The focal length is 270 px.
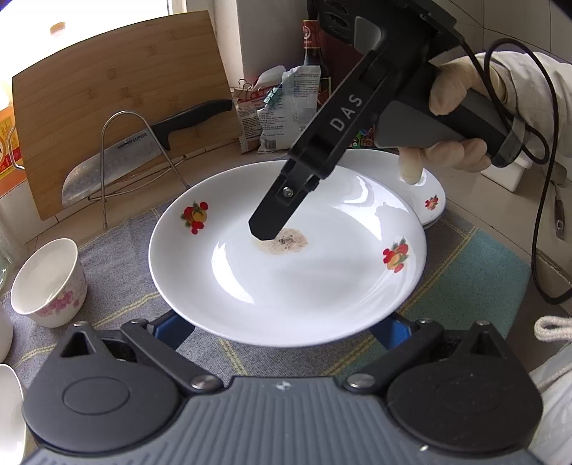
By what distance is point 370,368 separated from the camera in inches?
2.52

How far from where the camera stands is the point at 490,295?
210 millimetres

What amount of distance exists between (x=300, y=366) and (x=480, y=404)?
0.541 feet

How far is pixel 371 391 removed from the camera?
0.06 m

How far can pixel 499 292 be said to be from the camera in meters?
0.21

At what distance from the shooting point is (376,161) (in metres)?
0.37

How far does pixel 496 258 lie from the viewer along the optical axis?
0.24 meters

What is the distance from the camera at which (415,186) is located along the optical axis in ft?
1.09

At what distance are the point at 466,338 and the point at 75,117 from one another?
46.9 centimetres

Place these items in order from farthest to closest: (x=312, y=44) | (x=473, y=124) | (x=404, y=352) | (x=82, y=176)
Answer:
(x=312, y=44) > (x=82, y=176) > (x=473, y=124) > (x=404, y=352)

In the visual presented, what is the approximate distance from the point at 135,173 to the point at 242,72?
0.29m

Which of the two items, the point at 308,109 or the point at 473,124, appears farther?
the point at 308,109

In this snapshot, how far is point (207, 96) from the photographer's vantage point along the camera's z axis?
1.227 feet

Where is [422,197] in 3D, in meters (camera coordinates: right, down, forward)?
(0.181, -0.051, 0.316)

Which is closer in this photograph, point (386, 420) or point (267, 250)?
point (386, 420)

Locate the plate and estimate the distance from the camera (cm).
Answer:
(286, 272), 17.3 cm

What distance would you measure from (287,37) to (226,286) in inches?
21.13

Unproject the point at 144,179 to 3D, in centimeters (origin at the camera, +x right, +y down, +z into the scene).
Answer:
(-25.3, -10.4, 42.8)
